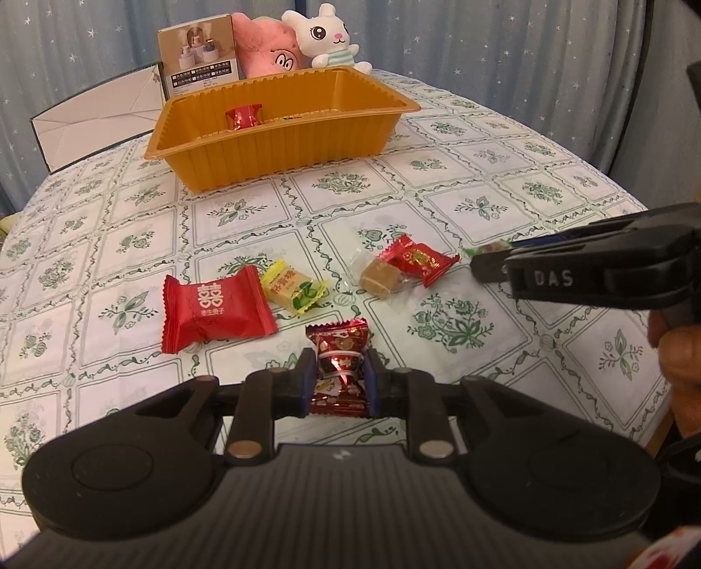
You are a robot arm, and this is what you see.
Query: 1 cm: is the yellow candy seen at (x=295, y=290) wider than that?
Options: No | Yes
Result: Yes
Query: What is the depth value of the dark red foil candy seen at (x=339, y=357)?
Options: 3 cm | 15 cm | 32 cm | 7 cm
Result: 15 cm
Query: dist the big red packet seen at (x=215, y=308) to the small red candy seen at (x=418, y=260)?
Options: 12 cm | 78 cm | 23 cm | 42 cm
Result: 12 cm
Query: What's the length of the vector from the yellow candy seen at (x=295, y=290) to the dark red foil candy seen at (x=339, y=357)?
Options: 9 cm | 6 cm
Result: 6 cm
